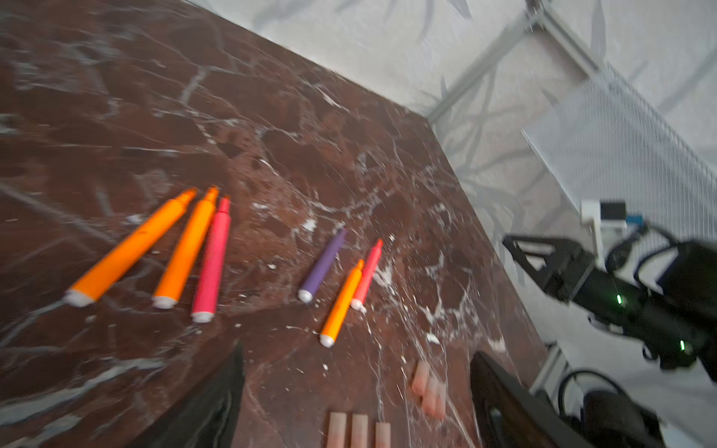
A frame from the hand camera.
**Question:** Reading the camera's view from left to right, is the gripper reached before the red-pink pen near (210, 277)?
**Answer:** No.

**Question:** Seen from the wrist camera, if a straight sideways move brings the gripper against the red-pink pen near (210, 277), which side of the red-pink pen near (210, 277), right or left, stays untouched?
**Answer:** Left.

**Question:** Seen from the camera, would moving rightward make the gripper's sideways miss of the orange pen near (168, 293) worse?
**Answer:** Yes.

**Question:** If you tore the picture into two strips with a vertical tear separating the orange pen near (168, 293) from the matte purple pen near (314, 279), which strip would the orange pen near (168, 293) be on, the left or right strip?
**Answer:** Left.

